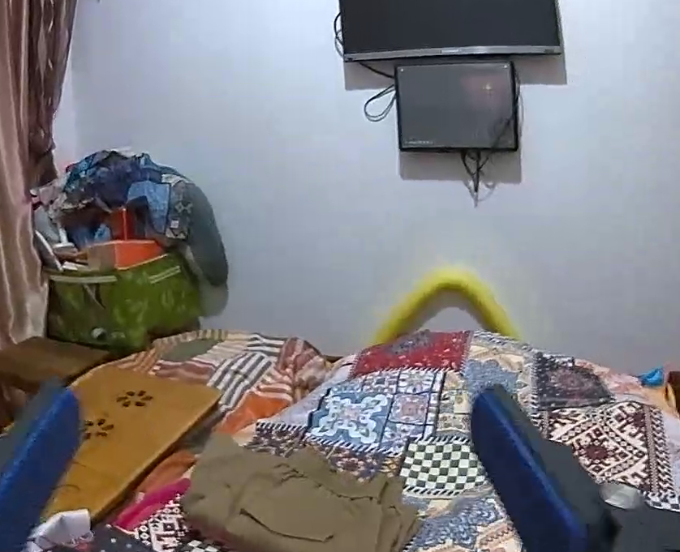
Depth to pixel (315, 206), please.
Around 1.82 meters.

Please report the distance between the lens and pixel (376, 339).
It's 1.86 meters away.

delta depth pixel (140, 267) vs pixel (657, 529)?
It's 1.61 meters farther away.

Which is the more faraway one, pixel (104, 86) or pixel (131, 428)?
Pixel (104, 86).

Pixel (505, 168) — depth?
That's 1.58 meters.

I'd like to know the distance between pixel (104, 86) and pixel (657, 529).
Close to 2.38 meters.

